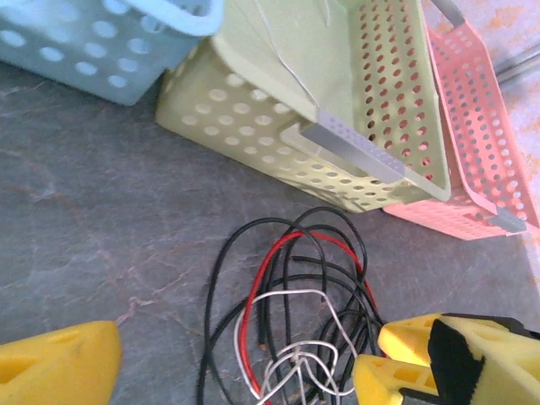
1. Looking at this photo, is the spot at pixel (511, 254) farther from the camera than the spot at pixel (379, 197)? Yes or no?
Yes
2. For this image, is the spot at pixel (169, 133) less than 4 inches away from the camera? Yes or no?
No
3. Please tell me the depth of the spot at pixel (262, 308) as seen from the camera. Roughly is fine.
Somewhere near 9 inches.
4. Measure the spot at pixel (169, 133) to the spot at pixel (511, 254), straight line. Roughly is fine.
~23 inches
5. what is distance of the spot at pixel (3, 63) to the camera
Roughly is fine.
Depth: 7 inches.
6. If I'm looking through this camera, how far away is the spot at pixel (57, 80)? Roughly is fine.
About 7 inches.
